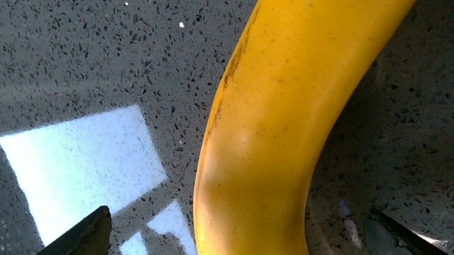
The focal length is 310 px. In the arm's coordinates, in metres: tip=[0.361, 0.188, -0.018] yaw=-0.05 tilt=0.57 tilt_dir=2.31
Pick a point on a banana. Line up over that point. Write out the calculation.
Banana: pixel (324, 17)
Going straight down, the gripper lands at: (236, 216)
Gap right in the picture ~ 0.024 m
Gap up in the picture ~ 0.058 m
Picture right, in the arm's axes = (cos(yaw), sin(yaw)) = (cos(-0.05), sin(-0.05)) = (0.999, -0.050)
Picture up, in the arm's axes = (-sin(yaw), cos(yaw)) = (0.050, 0.999)
Move = gap right * picture right + gap up * picture up = 0.024 * (0.999, -0.050) + 0.058 * (0.050, 0.999) = (0.027, 0.057) m
New position = tip + move = (0.361, 0.188) + (0.027, 0.057) = (0.388, 0.245) m
Length of the move = sqrt(0.027**2 + 0.057**2) = 0.063 m
Lined up before moving (within 0.02 m)? 0.063 >= 0.02, so no
